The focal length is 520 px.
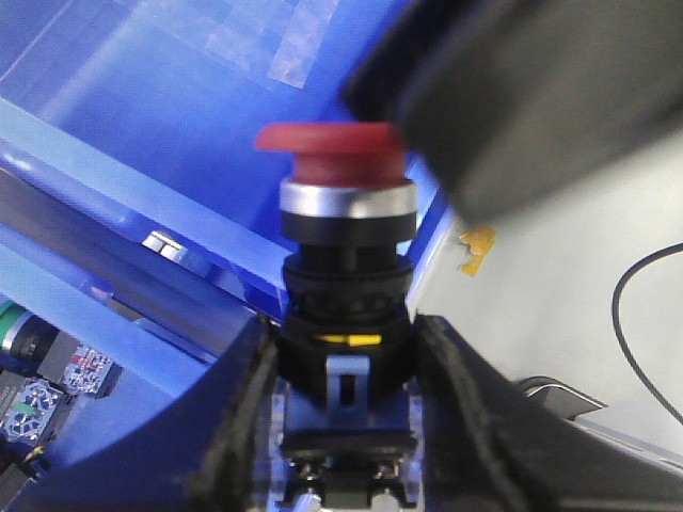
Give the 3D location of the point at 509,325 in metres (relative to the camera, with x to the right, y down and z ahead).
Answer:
(0.307, 0.172, 0.966)

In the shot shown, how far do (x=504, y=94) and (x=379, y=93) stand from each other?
44 mm

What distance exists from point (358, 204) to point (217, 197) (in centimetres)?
30.7

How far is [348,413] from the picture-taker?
105 millimetres

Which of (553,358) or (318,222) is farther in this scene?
(553,358)

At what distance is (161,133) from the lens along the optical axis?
0.39 metres

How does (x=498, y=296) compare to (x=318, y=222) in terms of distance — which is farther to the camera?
(x=498, y=296)

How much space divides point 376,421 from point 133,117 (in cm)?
35.0

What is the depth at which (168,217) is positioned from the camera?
21.2 cm

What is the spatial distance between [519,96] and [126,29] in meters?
0.41

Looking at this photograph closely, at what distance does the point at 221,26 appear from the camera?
1.402 feet

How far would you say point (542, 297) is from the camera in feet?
3.20

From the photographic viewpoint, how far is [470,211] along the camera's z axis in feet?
0.34

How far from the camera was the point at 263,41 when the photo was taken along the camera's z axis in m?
0.43

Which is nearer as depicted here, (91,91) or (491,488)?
(491,488)

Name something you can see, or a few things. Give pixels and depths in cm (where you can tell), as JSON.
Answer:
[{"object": "red button", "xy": [332, 149], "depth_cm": 9.2}, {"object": "black cable", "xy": [616, 308]}]

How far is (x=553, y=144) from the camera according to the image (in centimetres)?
6.6

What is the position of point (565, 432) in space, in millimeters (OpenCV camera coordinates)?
(31, 28, 73)
